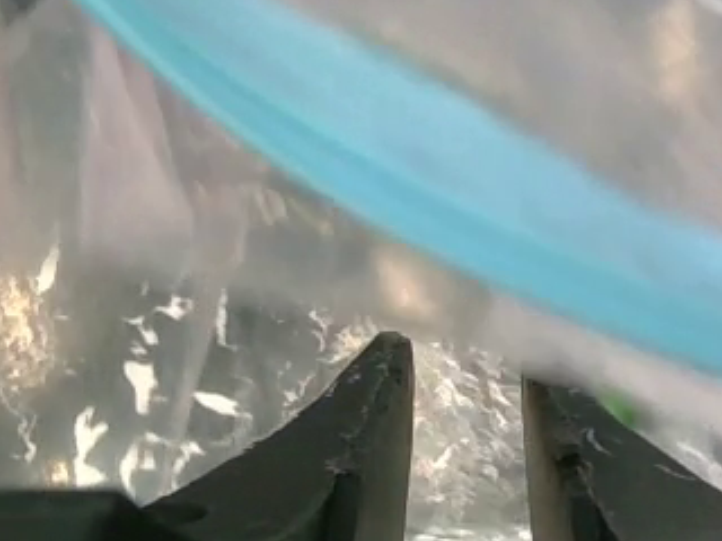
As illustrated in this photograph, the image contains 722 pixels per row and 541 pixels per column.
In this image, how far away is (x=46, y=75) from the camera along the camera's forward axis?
0.24m

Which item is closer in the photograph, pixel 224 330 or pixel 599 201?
pixel 224 330

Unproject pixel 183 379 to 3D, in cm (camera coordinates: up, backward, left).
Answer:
(-2.8, -23.7, 4.5)

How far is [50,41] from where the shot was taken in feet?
0.79

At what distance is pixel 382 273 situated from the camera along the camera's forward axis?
0.25 m

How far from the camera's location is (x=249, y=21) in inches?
9.60

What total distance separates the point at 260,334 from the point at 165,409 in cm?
3.1

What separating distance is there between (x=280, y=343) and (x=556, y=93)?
4.32 inches

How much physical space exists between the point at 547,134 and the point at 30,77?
143 mm

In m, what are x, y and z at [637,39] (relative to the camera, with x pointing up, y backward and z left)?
(0.070, -0.256, -0.083)

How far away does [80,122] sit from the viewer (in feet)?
0.79

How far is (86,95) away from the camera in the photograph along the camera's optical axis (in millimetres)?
241

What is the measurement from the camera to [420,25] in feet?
0.82

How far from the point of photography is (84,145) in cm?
24.0

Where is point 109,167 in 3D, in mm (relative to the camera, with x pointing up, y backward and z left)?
(27, -240, 65)

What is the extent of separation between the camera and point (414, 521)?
0.830 feet

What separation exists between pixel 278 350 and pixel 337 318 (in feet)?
0.06

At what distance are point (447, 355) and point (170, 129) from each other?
0.10 meters

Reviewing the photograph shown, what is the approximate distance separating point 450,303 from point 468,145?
4.6cm
